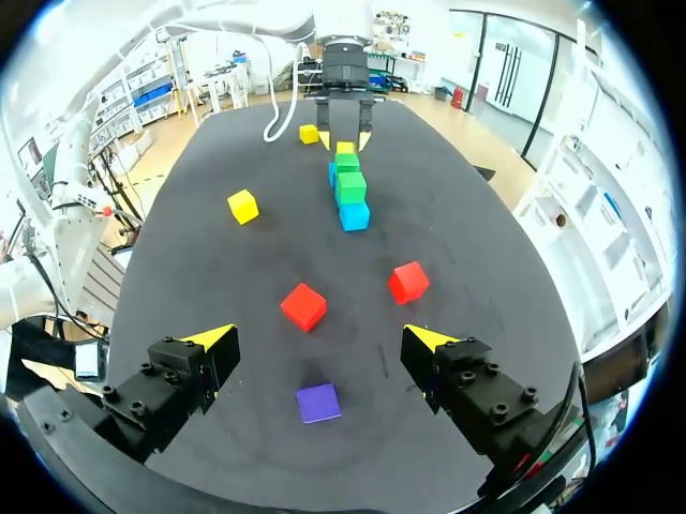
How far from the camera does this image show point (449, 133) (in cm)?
229.9

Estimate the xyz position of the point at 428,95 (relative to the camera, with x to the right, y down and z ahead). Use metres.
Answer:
(2.025, -3.112, 3.479)

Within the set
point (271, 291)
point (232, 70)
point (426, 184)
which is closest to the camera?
point (271, 291)

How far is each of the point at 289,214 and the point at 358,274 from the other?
0.128 m

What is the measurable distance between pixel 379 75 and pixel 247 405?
4.429m

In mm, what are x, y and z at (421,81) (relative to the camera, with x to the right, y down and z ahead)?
(1867, -3343, 3311)

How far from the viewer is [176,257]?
0.260 meters

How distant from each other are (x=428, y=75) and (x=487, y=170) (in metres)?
4.253

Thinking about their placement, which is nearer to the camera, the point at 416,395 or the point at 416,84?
the point at 416,395

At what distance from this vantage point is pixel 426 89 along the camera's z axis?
11.436 ft

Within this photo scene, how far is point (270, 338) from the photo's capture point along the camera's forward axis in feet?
0.679

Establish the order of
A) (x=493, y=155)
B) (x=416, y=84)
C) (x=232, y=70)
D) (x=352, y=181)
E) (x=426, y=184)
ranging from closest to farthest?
(x=352, y=181)
(x=426, y=184)
(x=232, y=70)
(x=493, y=155)
(x=416, y=84)

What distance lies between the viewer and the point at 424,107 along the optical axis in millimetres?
2886

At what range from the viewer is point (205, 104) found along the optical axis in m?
3.033

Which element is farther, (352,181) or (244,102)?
(244,102)

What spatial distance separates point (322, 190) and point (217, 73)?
8.157 ft

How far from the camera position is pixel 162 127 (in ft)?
8.649

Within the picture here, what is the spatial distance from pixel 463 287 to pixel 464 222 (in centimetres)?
12.2

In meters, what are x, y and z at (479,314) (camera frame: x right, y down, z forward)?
(0.182, 0.078, 0.220)

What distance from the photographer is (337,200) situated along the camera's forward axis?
1.038 feet

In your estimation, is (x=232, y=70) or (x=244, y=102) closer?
(x=232, y=70)

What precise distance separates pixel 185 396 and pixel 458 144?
2905 millimetres

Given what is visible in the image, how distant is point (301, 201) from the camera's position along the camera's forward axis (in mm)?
324
